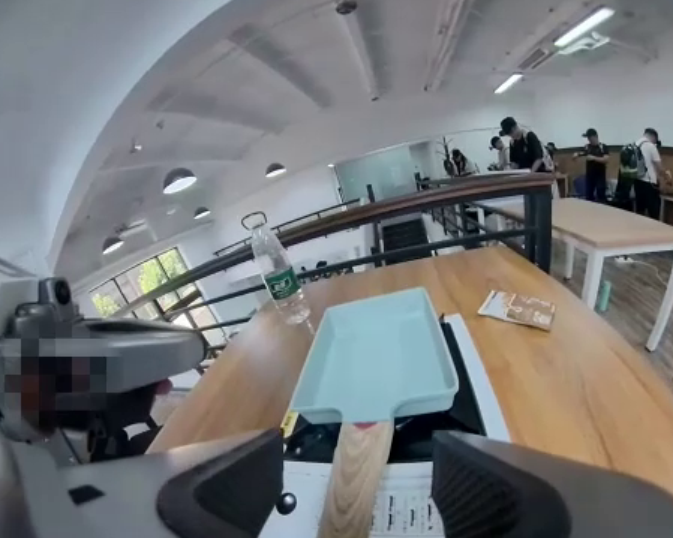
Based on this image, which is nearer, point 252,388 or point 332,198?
point 252,388

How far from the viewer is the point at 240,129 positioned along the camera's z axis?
15.725ft

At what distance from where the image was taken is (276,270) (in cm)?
62.4

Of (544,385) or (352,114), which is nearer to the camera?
(544,385)

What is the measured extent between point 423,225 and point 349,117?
3.347 m

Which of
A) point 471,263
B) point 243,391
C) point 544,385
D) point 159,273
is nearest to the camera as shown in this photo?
point 544,385

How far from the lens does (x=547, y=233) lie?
759 mm

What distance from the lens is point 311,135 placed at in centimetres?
563.9

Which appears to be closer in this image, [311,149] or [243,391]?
[243,391]

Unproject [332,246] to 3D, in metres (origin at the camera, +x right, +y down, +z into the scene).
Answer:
(-0.133, -0.650, 6.617)

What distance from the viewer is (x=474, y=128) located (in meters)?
5.085

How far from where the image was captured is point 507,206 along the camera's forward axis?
1351 millimetres

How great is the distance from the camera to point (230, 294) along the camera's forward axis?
4.384 feet

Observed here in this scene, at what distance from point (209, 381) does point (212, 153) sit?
6.048 meters

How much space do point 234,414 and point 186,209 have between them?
6.995m

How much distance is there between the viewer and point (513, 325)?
0.355 m

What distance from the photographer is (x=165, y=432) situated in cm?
36.9

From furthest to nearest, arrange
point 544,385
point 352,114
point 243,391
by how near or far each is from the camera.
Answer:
1. point 352,114
2. point 243,391
3. point 544,385

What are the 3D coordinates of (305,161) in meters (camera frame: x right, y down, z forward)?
(-0.854, -2.884, 5.980)

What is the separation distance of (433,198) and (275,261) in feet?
2.136

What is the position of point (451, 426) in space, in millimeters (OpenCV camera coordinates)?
(108, 145, 163)

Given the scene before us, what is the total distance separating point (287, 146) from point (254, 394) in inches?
254.70

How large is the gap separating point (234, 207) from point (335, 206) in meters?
2.929
